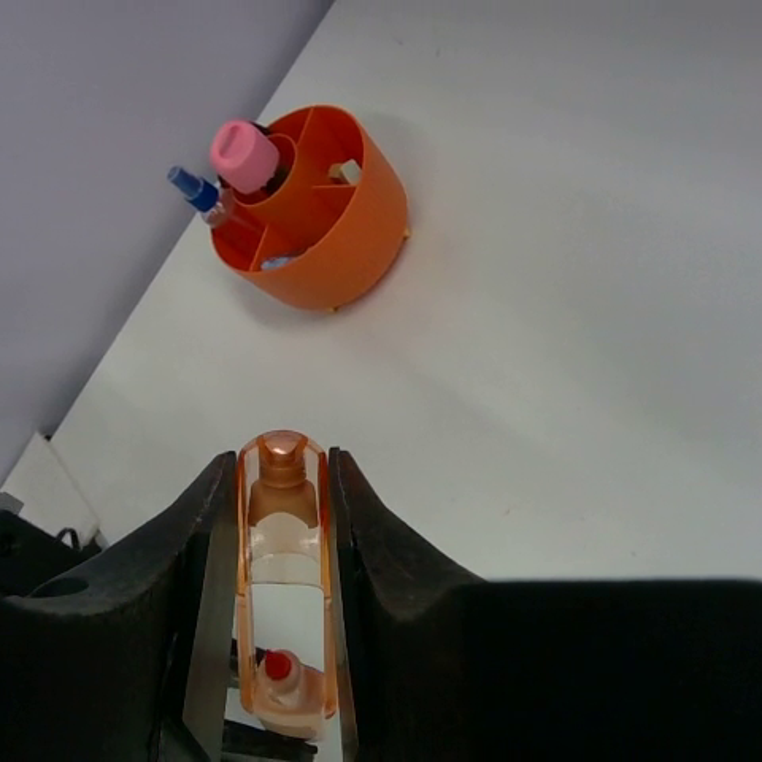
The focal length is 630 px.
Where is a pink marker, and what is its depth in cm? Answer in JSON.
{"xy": [243, 154], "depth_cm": 42.9}
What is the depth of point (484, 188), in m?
0.49
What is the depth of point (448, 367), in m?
0.46
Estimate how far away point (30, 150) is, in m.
0.58
